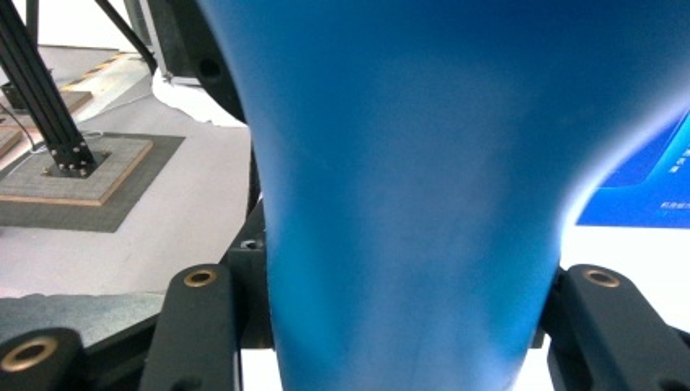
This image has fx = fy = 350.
> Estimate depth: the spot at pixel x=628, y=338.
Maybe 0.05 m.
> Estimate depth: the spot at pixel x=131, y=72.
Maybe 2.31 m.
> Estimate depth: the spot at pixel x=142, y=136.
Maybe 1.67 m.
> Estimate depth: the spot at pixel x=91, y=153.
Maybe 1.50 m.
